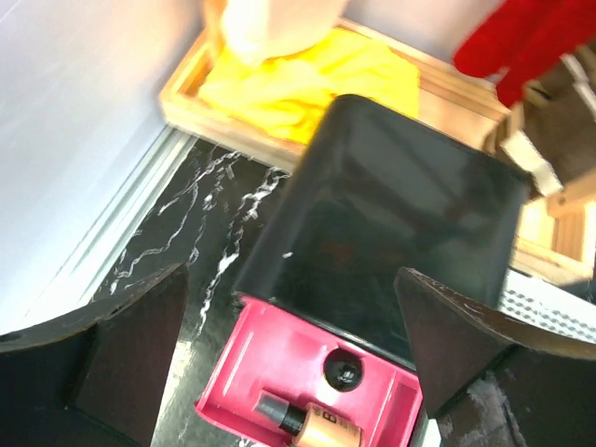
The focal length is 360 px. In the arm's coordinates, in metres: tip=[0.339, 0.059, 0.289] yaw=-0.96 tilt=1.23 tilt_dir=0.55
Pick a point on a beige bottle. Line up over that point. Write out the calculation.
Beige bottle: at (315, 427)
Spot straight below the gripper: (272, 306)
Gap right in the image ≈ 0.046 m
Gap up in the image ≈ -0.085 m
Image right, in the arm's axes = (cos(yaw), sin(yaw)) = (cos(-0.96), sin(-0.96)) = (0.574, -0.819)
Image up, in the arm's axes = (-sin(yaw), cos(yaw)) = (0.819, 0.574)
Move = gap right · image right + gap up · image up = 0.046 · (0.574, -0.819) + (-0.085) · (0.819, 0.574) = (-0.043, -0.086) m
New position = tip + move = (0.339, 0.059) + (-0.043, -0.086) = (0.296, -0.027) m
Length of the move = √((-0.043)² + (-0.086)²) = 0.096 m
Lined up before moving (within 0.02 m)? 0.096 ≥ 0.02, so no
